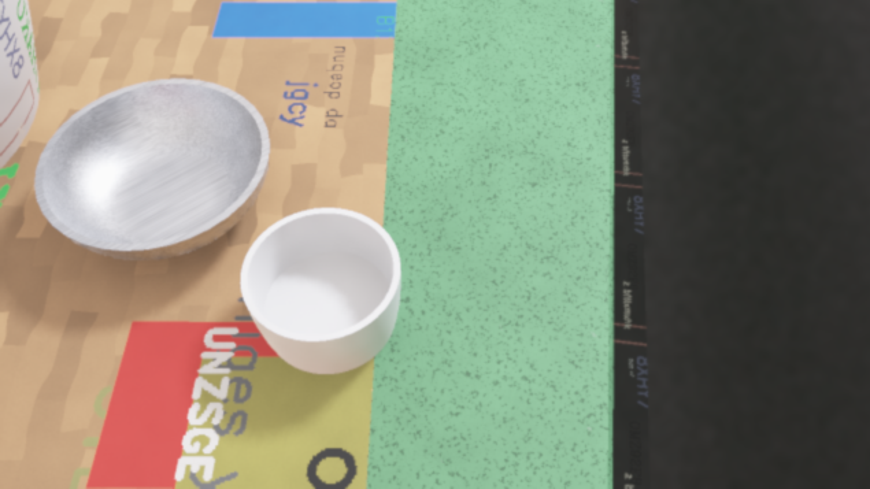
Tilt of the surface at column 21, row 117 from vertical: 18 deg
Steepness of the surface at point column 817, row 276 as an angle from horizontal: 90 deg
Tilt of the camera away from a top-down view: 36 deg
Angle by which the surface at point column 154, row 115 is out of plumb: 33 deg
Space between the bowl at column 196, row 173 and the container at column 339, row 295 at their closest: 18 mm
